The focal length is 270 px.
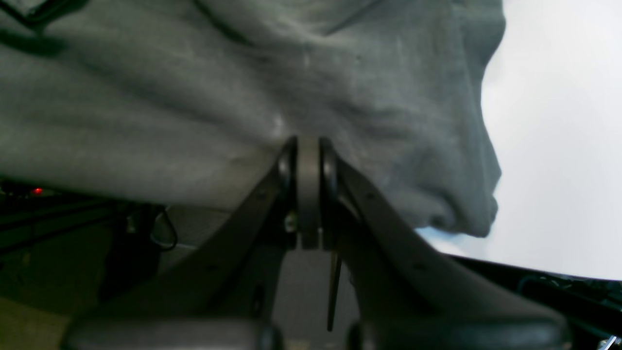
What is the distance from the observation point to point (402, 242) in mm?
63

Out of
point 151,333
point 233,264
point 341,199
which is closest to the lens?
point 151,333

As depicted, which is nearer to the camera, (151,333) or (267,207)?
(151,333)

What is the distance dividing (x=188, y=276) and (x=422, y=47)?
14.0 cm

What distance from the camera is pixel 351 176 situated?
3.58 inches

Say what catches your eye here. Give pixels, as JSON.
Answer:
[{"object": "T-shirt", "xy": [194, 97]}]

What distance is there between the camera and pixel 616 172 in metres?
0.148

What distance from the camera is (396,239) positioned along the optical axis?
6.4 centimetres

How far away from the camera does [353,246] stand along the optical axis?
0.081 meters

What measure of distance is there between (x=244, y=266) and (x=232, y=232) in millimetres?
10

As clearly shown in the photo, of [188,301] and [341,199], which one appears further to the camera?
[341,199]

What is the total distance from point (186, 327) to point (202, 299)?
0.012 metres

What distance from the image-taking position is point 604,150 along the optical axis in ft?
0.475

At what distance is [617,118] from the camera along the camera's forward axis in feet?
0.469

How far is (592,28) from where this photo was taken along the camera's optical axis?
0.136 m

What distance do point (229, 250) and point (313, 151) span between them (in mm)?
48

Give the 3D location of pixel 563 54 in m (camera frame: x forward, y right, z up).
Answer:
(0.138, 0.133, 0.064)

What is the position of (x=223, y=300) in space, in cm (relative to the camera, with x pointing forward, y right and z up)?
(5.3, -1.8, -2.5)
